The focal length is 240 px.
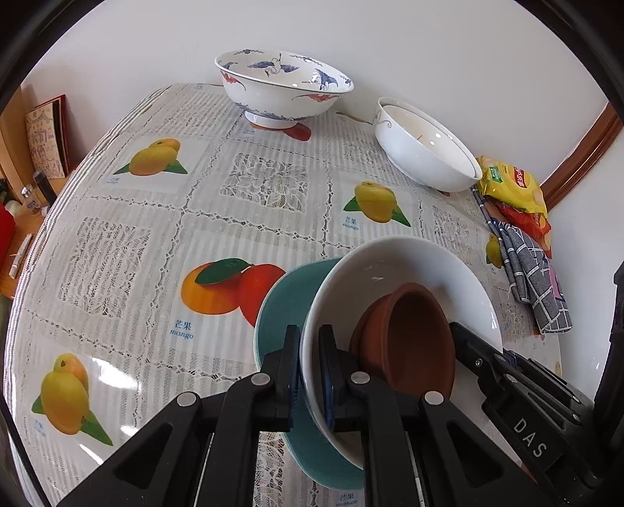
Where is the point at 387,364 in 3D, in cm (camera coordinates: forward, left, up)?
(8.5, -3.1, -3.6)

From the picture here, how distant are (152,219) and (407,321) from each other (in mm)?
205

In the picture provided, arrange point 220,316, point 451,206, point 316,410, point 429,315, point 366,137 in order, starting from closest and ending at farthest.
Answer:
1. point 316,410
2. point 429,315
3. point 220,316
4. point 451,206
5. point 366,137

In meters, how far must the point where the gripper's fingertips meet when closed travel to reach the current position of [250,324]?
0.05

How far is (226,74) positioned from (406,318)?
0.28 m

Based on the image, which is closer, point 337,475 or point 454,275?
point 337,475

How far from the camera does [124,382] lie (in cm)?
11.2

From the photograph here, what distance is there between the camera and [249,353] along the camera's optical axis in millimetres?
152

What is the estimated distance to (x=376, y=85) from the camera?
12.40 inches

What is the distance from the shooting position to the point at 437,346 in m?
0.12

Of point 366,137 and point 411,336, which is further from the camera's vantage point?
point 366,137

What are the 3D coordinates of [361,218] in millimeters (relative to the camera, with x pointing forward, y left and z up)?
(235, -54, 53)

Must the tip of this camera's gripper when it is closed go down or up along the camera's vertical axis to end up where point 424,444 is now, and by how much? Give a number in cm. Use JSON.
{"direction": "down", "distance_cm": 1.7}

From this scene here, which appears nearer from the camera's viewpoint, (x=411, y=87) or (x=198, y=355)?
(x=198, y=355)

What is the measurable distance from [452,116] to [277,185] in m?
0.41

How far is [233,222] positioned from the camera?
19.0 cm

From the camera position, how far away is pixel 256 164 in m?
0.23

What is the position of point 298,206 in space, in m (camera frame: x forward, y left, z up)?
(0.218, 0.008, 0.061)

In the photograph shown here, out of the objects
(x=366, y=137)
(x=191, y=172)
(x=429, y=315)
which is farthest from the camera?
(x=366, y=137)

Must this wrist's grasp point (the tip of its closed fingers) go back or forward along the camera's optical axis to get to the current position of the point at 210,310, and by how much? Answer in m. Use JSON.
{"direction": "forward", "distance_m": 0.025}

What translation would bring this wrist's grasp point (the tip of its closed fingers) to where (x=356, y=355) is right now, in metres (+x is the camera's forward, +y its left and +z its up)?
(-0.033, -0.021, -0.001)

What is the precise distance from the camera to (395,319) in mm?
124

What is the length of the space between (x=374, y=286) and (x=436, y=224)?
207 millimetres

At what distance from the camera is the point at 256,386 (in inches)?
2.86

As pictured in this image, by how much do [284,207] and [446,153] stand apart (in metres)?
0.34

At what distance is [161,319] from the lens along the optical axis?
0.14 meters

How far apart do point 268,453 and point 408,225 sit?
26.1cm
